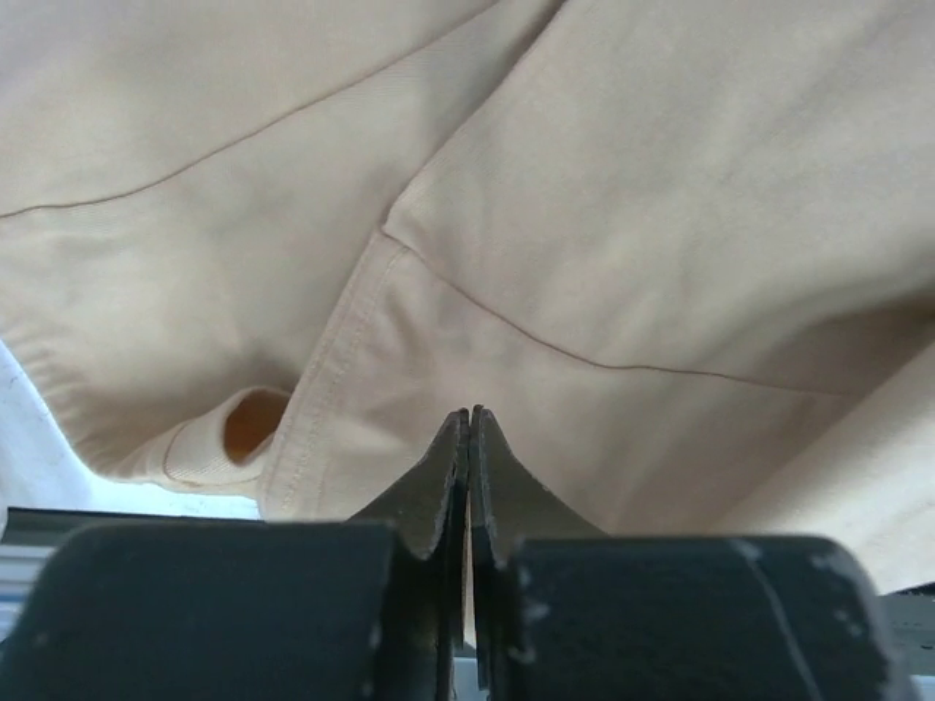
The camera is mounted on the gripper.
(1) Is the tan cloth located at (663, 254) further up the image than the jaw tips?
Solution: yes
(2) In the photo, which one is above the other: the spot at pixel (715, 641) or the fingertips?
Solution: the fingertips
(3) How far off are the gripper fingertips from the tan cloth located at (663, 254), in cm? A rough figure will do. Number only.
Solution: 7
